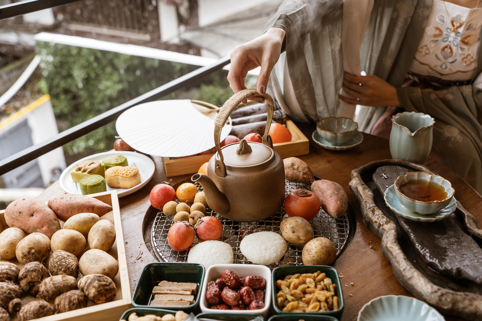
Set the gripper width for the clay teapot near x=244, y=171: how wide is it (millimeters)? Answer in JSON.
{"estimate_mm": 134}

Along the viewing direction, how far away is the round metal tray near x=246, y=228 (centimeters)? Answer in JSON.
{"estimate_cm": 69.4}

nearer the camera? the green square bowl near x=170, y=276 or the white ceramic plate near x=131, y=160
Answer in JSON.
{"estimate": "green square bowl"}

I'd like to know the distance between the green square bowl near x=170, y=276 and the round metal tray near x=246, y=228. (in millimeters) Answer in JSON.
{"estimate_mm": 154}

